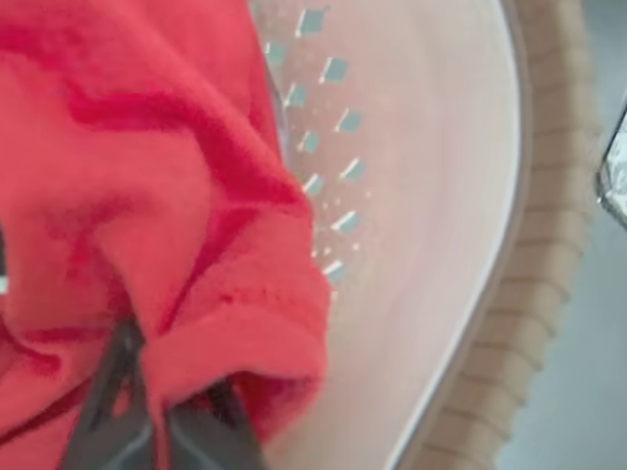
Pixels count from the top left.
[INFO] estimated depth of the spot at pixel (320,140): 5.7 inches
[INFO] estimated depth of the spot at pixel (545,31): 4.5 inches
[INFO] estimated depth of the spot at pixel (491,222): 4.6 inches
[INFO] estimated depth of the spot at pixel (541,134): 4.5 inches
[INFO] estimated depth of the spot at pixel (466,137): 4.9 inches
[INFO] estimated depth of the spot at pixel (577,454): 12.8 inches
